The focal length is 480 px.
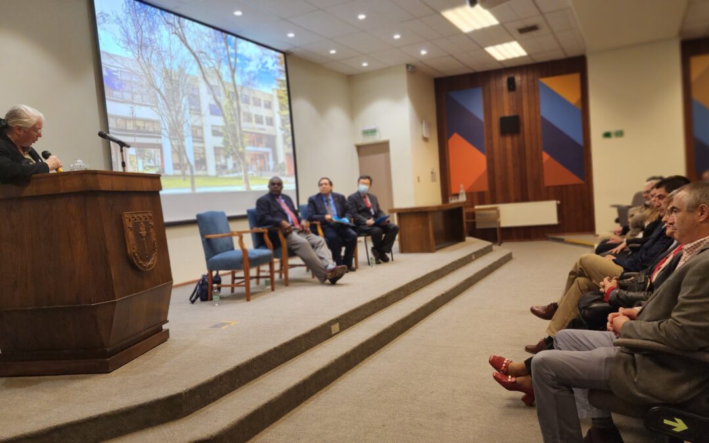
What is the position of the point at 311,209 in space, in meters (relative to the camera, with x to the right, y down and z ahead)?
(-0.51, -0.15, 5.79)

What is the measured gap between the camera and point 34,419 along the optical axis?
6.62ft

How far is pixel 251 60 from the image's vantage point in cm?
718

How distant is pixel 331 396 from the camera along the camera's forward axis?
2691mm

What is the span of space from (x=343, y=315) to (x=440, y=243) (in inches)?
178

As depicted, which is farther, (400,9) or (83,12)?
(400,9)

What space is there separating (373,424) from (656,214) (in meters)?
2.79

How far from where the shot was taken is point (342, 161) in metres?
9.38

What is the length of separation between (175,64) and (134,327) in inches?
160

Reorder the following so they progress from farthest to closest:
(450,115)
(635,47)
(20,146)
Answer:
(450,115), (635,47), (20,146)

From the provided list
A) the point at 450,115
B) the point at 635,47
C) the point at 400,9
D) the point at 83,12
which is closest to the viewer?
the point at 83,12

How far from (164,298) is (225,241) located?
61.9 inches

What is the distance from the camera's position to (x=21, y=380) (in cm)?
252

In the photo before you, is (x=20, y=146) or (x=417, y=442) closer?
(x=417, y=442)

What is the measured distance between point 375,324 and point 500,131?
24.3 ft

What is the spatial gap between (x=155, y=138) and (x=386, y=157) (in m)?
5.05

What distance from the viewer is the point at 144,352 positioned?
2.84 m

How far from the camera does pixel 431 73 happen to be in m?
10.1

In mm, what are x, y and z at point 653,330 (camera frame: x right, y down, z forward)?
(949, 346, 1534)

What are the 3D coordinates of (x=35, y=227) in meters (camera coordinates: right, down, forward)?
(-1.66, 0.03, 2.51)

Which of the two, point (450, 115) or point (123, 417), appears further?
point (450, 115)

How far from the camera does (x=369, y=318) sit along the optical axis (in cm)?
388

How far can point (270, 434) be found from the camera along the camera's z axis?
89.8 inches
